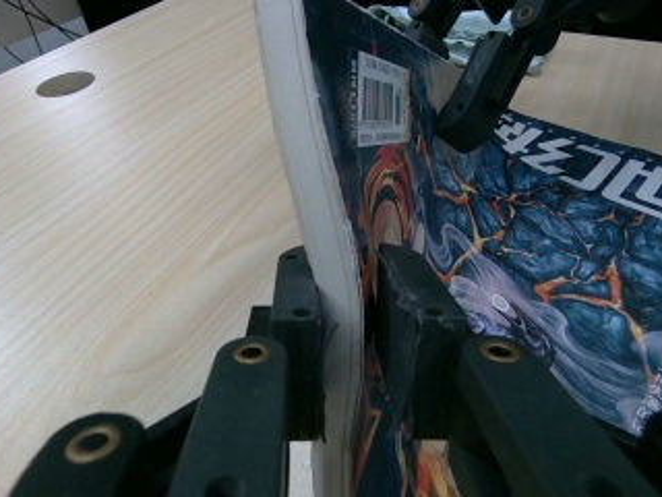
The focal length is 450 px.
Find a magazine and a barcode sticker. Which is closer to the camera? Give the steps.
Magazine: at (536, 257), depth ≈ 20.6 cm
Barcode sticker: at (381, 102), depth ≈ 12.1 cm
Depths: 12.1 < 20.6
Closer to the camera: barcode sticker
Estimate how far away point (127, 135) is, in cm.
31.9
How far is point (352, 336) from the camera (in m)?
0.084
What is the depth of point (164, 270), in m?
0.221
